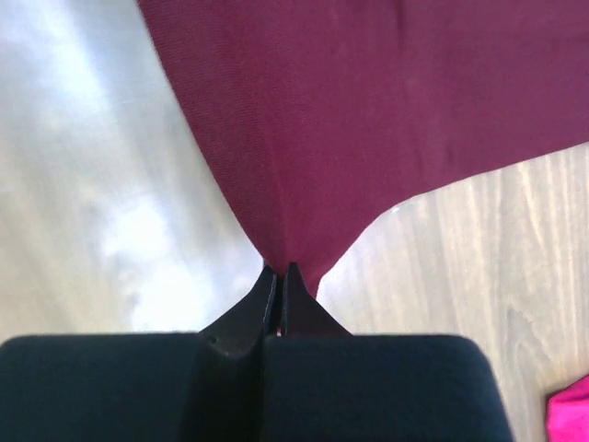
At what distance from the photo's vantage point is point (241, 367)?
45 mm

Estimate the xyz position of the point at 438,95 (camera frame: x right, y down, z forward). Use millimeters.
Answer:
(92, -83, 235)

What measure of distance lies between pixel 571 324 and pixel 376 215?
0.219 m

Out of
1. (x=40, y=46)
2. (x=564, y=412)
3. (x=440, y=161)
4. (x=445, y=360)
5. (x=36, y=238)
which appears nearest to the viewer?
(x=445, y=360)

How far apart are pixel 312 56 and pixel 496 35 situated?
0.122 metres

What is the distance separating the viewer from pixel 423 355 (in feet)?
0.106

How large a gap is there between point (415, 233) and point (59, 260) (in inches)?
9.36

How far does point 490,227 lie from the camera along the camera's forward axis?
0.273 metres

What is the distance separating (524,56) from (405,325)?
206 millimetres

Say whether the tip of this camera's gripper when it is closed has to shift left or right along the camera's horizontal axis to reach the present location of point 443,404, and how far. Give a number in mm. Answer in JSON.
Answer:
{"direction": "right", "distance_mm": 17}

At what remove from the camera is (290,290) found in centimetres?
11.0

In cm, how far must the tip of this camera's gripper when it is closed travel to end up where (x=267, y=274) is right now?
2.0

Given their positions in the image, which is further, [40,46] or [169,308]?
[169,308]

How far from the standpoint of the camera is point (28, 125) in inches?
7.94

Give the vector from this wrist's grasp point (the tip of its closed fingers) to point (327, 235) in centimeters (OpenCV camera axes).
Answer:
(2.6, -1.1, 9.5)

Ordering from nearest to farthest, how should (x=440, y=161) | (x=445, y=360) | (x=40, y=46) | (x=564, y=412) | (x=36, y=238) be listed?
1. (x=445, y=360)
2. (x=40, y=46)
3. (x=36, y=238)
4. (x=440, y=161)
5. (x=564, y=412)

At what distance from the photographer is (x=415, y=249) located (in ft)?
0.876

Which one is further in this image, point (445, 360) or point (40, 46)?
point (40, 46)

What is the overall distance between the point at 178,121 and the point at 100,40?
0.187ft

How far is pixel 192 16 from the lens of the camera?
0.197m

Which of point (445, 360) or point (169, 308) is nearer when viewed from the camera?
point (445, 360)

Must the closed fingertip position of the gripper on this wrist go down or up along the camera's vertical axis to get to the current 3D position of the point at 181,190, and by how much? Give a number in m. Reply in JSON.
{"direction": "up", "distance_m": 0.040}

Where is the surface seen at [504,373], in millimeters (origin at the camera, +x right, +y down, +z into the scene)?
(184, 132, 318)

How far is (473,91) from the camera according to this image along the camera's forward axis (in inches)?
9.36

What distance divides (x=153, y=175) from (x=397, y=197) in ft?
0.525

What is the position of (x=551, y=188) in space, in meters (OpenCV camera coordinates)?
(0.194, -0.027, 0.274)

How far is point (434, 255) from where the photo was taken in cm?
27.1
